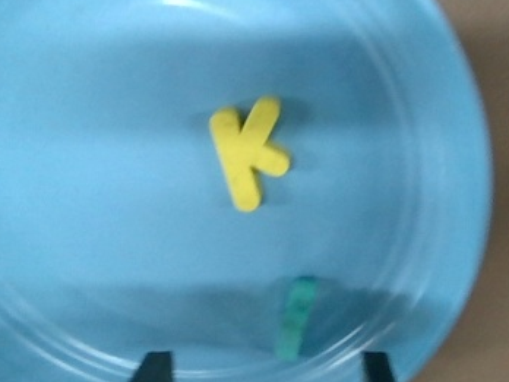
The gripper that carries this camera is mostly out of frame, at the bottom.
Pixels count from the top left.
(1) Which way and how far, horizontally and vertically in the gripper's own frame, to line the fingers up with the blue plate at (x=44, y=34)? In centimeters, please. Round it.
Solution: It's 7 cm to the left and 10 cm up in the gripper's frame.
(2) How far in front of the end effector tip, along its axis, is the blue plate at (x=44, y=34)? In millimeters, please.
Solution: Approx. 19 mm.
